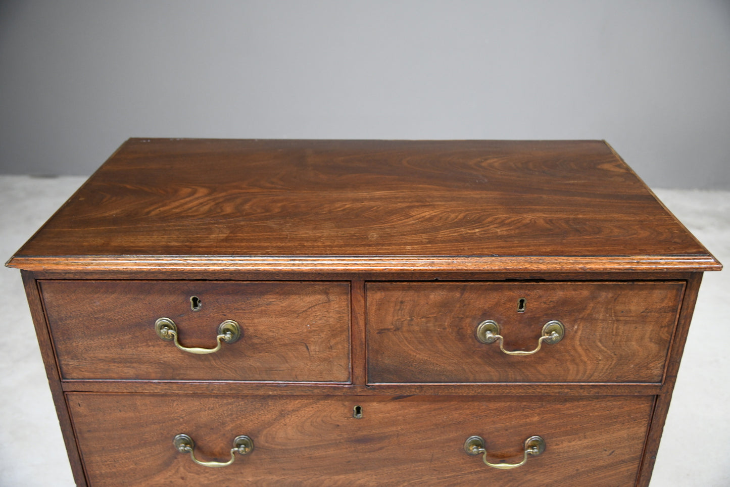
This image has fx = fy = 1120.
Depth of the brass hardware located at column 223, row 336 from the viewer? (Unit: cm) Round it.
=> Around 162 cm
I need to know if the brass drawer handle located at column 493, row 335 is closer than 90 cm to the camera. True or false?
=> False
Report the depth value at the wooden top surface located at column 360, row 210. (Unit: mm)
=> Around 1709 mm
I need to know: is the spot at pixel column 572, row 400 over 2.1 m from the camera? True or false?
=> False
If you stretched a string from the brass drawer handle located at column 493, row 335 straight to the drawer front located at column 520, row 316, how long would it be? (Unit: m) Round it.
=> Around 0.05 m
